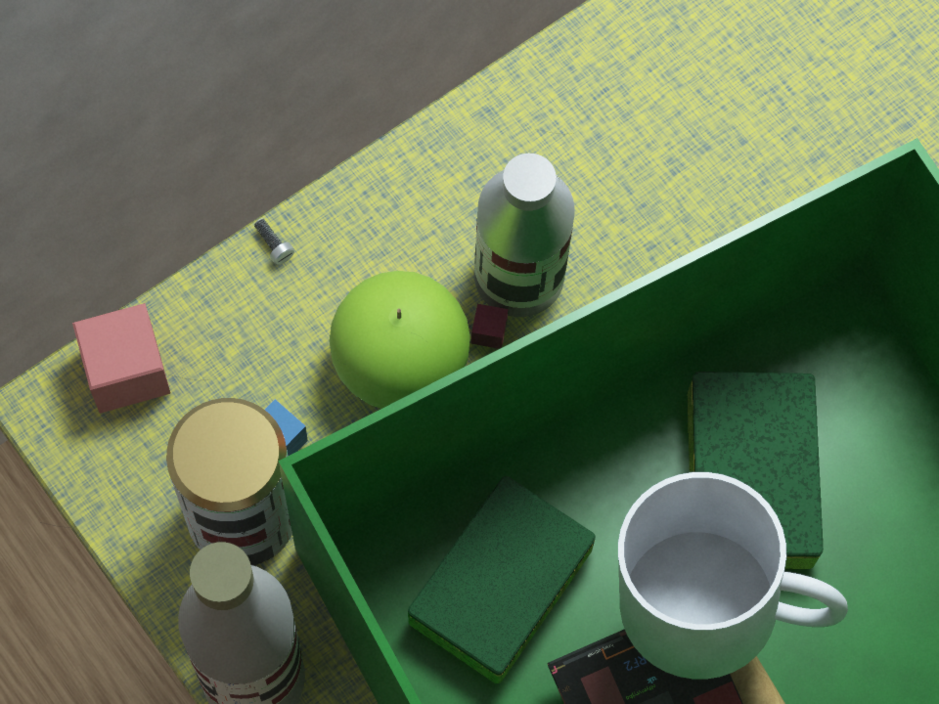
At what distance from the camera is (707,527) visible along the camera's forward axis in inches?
49.54

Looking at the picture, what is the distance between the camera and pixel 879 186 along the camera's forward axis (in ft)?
4.19

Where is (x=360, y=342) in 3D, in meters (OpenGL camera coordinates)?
(-0.064, 0.005, -1.306)

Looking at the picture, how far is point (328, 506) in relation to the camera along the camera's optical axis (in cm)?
127.4

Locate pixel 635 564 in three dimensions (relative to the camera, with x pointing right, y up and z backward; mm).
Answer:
(93, -120, -1260)

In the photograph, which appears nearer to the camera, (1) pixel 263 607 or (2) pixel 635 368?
(1) pixel 263 607

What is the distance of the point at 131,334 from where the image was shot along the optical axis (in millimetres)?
1333

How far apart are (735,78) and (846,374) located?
214mm

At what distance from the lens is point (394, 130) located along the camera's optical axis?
4.707ft

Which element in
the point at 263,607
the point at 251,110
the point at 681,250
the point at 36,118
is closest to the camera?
the point at 263,607

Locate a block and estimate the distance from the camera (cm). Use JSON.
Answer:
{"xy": [121, 358], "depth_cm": 132.8}

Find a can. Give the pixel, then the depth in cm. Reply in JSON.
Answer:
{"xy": [231, 477], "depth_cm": 122.2}

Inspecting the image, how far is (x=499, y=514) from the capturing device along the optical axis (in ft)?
4.30

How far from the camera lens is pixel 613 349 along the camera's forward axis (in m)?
1.29

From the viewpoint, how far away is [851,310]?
1.39 meters

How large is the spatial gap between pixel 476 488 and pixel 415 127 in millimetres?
246

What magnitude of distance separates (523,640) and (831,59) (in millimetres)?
447

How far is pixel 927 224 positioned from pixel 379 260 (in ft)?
1.12
